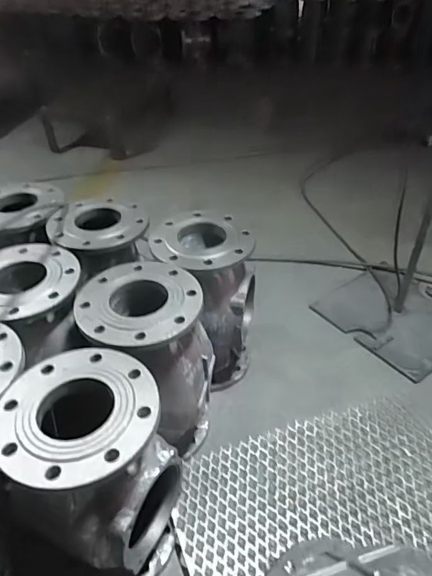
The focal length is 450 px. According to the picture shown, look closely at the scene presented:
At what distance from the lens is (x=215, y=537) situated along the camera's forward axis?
0.807 meters

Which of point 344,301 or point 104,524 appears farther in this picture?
point 344,301

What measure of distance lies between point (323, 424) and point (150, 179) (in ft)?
5.002

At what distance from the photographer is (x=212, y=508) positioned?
84.4cm

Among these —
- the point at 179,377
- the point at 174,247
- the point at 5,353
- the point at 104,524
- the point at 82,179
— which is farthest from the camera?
the point at 82,179

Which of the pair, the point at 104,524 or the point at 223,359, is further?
the point at 223,359

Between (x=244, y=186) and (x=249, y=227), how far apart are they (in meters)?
0.503

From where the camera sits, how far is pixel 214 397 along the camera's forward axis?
1.070 m

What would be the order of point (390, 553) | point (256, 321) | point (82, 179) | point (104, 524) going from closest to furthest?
point (390, 553) < point (104, 524) < point (256, 321) < point (82, 179)

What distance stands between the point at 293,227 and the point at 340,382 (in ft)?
2.378

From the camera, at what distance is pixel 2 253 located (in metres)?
0.888

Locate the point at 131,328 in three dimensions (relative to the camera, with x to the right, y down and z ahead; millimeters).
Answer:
(-135, 65, 727)

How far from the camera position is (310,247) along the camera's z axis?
5.030 ft

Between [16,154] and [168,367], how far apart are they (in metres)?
1.926

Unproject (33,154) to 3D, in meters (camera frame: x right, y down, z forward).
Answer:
(-0.899, -0.660, 2.227)

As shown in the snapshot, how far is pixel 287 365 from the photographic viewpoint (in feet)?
3.687

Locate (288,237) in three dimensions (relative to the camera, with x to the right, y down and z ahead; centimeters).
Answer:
(25.3, -17.8, 158.6)

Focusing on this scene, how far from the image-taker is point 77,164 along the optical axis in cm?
221.2

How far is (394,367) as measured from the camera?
3.728 feet

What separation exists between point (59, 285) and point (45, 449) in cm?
34.1

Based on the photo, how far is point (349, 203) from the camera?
72.21 inches

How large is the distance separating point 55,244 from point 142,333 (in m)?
0.343

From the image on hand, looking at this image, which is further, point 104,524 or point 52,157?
point 52,157
